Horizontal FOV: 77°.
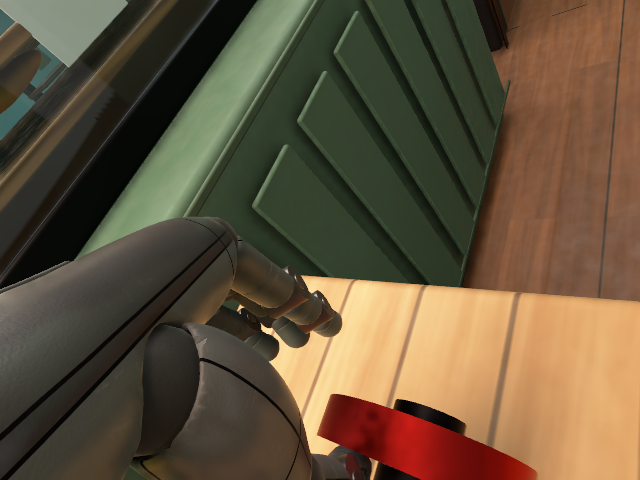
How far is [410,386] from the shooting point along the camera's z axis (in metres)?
0.324

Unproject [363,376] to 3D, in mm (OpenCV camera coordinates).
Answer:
(38, 119, 353)

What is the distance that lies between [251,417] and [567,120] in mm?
1677

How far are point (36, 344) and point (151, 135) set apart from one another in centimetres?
74.9

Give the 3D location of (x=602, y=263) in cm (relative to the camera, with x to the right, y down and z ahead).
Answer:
(77.0, 6.4, 110.5)

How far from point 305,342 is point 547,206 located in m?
1.298

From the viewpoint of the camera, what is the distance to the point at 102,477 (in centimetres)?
6.3

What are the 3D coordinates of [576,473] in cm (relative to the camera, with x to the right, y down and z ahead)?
(15.0, 13.7, 23.8)

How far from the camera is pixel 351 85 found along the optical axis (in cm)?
82.1

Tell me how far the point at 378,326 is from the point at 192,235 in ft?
0.925

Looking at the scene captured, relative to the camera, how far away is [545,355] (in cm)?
28.1

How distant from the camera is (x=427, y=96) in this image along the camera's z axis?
3.343 ft

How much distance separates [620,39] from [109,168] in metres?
1.790

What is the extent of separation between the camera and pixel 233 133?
60.4 cm

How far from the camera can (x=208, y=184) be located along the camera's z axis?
1.771ft

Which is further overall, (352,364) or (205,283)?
(352,364)

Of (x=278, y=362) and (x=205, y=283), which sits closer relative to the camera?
(x=205, y=283)

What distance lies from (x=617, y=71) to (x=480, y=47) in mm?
552

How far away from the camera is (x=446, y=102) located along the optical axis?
1.103 meters

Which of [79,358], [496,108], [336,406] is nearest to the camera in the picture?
[79,358]

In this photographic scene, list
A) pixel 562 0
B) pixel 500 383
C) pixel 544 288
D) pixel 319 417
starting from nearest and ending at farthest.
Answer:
pixel 500 383 < pixel 319 417 < pixel 544 288 < pixel 562 0

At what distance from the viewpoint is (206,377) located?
83mm

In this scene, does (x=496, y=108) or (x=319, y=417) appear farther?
(x=496, y=108)
